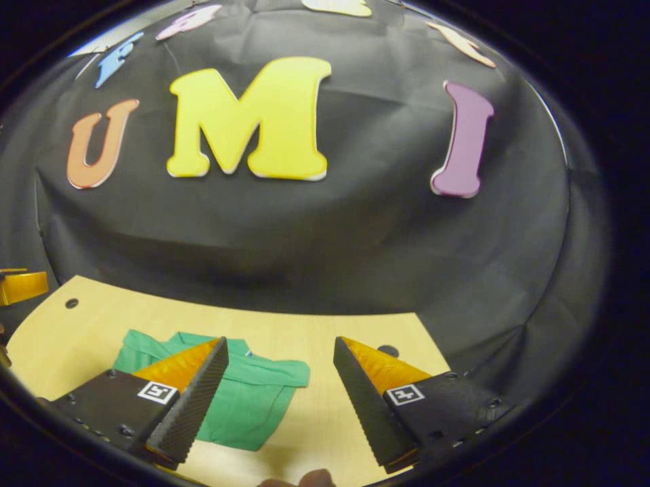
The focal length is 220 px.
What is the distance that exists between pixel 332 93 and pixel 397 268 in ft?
1.470

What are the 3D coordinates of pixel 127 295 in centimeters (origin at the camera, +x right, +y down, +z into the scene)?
(-54.5, 16.7, 40.6)

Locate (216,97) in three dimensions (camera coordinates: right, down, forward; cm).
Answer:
(-19.5, -33.9, 30.1)

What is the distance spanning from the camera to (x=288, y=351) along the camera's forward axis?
1.271 ft

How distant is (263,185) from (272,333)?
13.94 inches

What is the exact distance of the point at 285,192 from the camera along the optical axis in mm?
399

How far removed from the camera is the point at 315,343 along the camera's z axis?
1.385ft

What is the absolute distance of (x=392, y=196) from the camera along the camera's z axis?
0.407 m

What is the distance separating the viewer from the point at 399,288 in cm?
52.7

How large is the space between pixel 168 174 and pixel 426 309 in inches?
30.11

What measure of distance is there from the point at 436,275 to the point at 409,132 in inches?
15.02

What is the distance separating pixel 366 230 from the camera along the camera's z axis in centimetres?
44.6

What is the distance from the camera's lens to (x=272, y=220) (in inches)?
16.65

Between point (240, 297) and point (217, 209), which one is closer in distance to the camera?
point (217, 209)

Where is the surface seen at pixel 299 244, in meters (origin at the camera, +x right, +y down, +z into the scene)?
(-0.053, 0.002, 0.453)

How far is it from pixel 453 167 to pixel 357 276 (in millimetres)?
357

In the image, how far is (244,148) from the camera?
35.5 cm

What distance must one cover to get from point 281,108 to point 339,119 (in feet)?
0.357

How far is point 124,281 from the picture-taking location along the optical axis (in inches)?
18.20

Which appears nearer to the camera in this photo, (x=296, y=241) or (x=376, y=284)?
(x=296, y=241)

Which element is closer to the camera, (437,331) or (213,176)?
(213,176)
